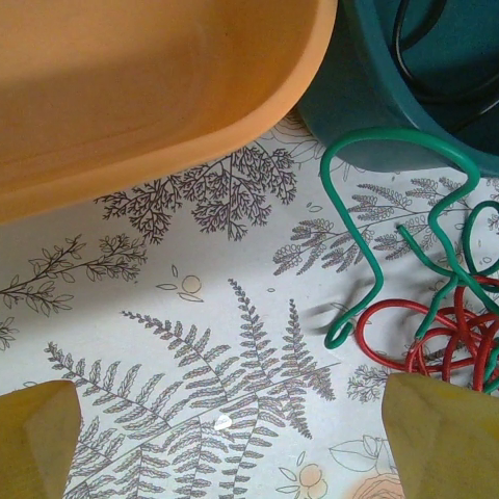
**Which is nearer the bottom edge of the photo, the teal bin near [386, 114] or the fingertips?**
the fingertips

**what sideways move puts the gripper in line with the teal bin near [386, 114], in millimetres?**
right by 42

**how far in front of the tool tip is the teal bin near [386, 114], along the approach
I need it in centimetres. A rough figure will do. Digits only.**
4

